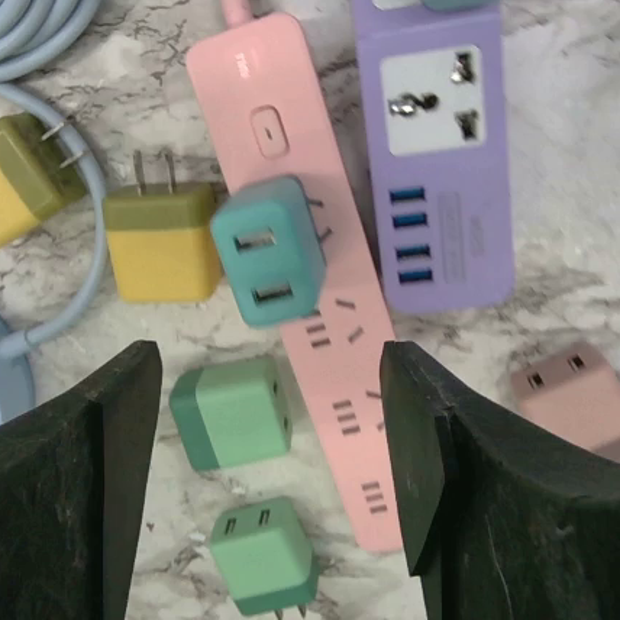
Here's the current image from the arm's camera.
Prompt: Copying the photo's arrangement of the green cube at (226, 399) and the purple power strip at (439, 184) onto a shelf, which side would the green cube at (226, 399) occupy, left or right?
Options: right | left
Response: left

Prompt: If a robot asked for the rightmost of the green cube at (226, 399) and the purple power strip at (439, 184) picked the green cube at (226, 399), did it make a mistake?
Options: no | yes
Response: yes

